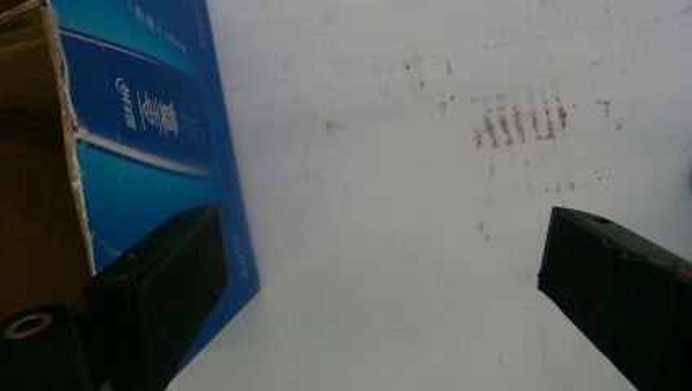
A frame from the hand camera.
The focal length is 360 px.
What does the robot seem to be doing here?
Possibly reaching toward or into a box
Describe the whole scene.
Two black gripper fingers reach in from the lower left and lower right over a white, scuffed surface with dark reddish-brown marks. On the left is a blue cardboard box with white printing, its torn edge showing a brown inside. A faint blue line runs across the upper part of the white surface.
Estimate the camera's range to the spot at pixel (150, 139). Roughly is fine.
7 inches.
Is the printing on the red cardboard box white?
The printing is white, but the box is blue.
Measure the straight-line distance from the spot at pixel (150, 139) to the surface at (479, 123). Roughly is fine.
9 inches.
